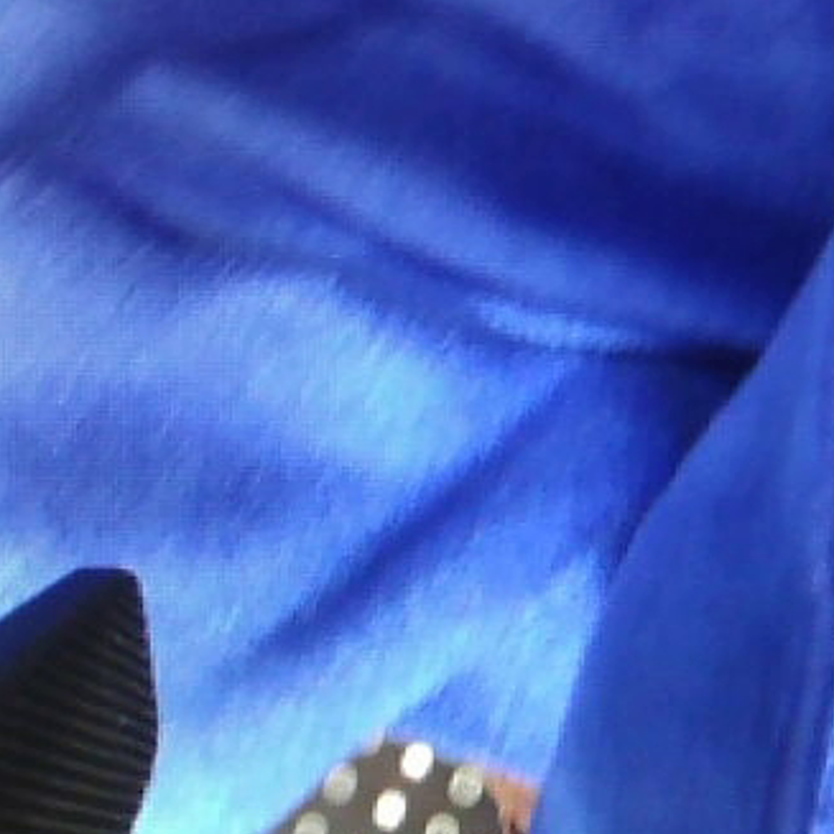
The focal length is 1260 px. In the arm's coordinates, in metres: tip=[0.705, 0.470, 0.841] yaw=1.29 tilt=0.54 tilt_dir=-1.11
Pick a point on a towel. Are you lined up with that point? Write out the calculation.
Towel: at (559, 228)
Where the gripper would land: (601, 655)
Gap right in the picture ≈ -0.023 m
Gap up in the picture ≈ 0.017 m
Picture right, in the arm's axes = (cos(yaw), sin(yaw)) = (cos(1.29), sin(1.29)) = (0.277, 0.961)
Picture up, in the arm's axes = (-sin(yaw), cos(yaw)) = (-0.961, 0.277)
Move = gap right · picture right + gap up · picture up = -0.023 · (0.277, 0.961) + 0.017 · (-0.961, 0.277) = (-0.023, -0.017) m
Target = tip + move = (0.705, 0.470) + (-0.023, -0.017) = (0.682, 0.453) m
Length of the move = √((-0.023)² + (-0.017)²) = 0.029 m
Lined up (within 0.02 m)? 0.029 ≥ 0.02, so no
